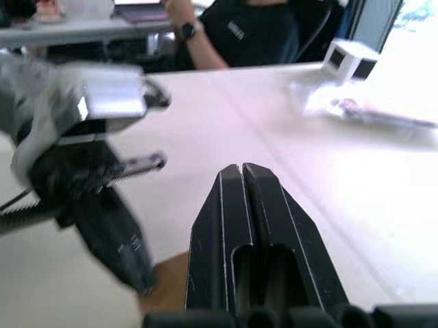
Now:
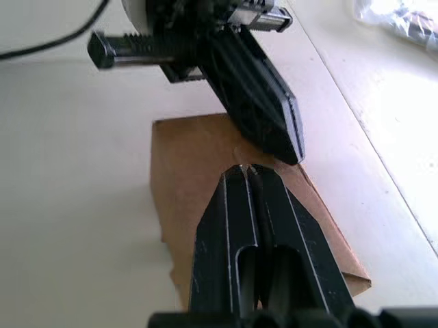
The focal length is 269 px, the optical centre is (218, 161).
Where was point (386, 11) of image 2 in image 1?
[324, 103]
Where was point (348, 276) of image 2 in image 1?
on the gripper
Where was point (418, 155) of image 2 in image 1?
[379, 225]
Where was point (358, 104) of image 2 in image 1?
[316, 190]
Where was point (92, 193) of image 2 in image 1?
out of view
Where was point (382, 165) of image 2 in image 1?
[347, 244]
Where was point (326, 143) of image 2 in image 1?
hidden
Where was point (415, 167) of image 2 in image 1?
[379, 237]
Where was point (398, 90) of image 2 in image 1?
[350, 167]
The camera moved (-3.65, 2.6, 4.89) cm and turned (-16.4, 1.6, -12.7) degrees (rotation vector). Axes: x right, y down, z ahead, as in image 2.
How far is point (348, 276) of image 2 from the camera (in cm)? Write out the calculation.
Same point in image 1: it moves with the camera, so can't triangulate
Depth ~ 9.8 cm
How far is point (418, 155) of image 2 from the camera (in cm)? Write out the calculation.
Same point in image 1: (379, 225)
Lens distortion: small
Without the rotation = (379, 225) rotated by (16.4, -1.6, 12.7) degrees = (354, 178)
Parallax in x = 354 - 418 = -64 px
Pixels from centre = 354 - 218 = 136 px
Depth = (focal length * move right - pixels from centre * move ahead) / parallax = (269 * (-3.65) - 136 * 4.89) / (-64) = (-981.85 - 665.04) / (-64) = -1646.89 / (-64) = 25.7 cm
